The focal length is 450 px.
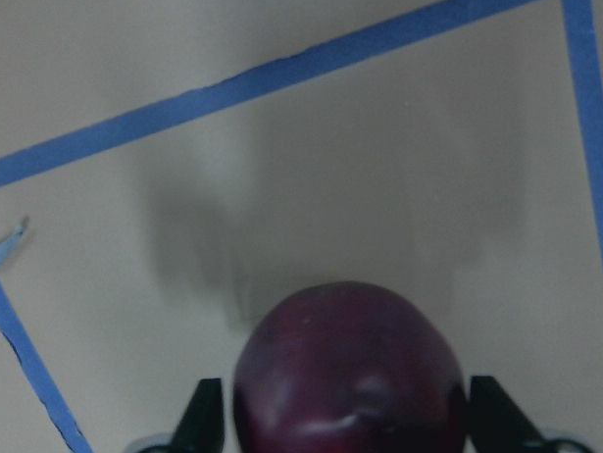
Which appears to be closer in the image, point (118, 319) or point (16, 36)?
point (16, 36)

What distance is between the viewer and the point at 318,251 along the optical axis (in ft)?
0.577

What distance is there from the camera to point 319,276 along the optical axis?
179 mm

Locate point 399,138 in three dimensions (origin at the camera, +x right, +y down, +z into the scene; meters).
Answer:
(0.036, -0.032, 0.164)

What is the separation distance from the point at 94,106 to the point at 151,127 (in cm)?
2.1

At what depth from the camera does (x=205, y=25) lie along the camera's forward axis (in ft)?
0.506

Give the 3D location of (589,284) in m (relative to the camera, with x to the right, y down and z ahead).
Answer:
(0.115, 0.023, 0.179)

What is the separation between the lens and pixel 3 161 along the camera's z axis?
0.166 m

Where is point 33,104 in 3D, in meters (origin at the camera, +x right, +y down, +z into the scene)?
(-0.094, -0.043, 0.161)

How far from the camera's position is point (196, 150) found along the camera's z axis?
166 mm

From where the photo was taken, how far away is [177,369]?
19.0 cm

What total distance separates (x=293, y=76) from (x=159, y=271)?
0.089 m

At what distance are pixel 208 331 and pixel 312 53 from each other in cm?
11.4

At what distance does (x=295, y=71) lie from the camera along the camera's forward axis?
158 millimetres

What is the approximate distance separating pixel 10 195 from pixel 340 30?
13.4 centimetres

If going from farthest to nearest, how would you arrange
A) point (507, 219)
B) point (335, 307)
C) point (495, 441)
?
point (507, 219), point (335, 307), point (495, 441)

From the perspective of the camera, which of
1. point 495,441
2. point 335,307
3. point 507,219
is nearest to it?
point 495,441

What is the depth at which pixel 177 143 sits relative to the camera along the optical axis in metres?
0.165

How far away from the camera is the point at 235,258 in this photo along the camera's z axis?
177 mm

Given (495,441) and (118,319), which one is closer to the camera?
(495,441)

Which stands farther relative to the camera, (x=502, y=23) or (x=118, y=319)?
(x=118, y=319)

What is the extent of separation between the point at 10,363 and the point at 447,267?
0.182m

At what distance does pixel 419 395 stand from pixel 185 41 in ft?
0.445
